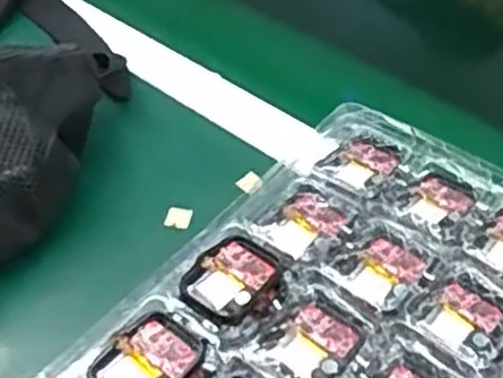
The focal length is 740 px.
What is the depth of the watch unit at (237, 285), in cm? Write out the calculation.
Edge pixels: (257, 247), (204, 315)
Physical size ~ 4.2 cm
Apparent size = sqrt((257 - 204)**2 + (315 - 247)**2) = 86 px
Depth = focal length * physical size / apparent size = 740 * 4.2 / 86 = 36.1 cm
